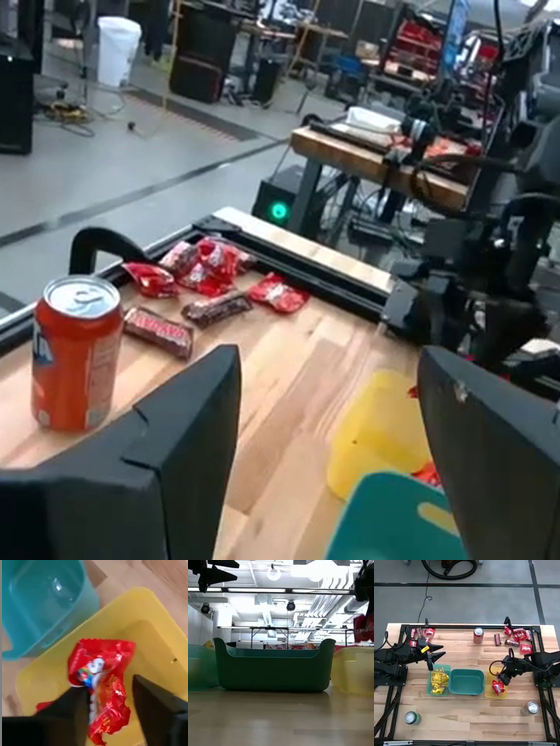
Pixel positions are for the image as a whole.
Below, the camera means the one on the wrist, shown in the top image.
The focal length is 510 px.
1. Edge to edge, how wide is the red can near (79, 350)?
Best guess: 6.1 cm.
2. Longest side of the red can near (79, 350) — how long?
It measures roughly 13.0 cm.
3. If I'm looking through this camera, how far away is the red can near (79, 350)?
37.3 cm from the camera.
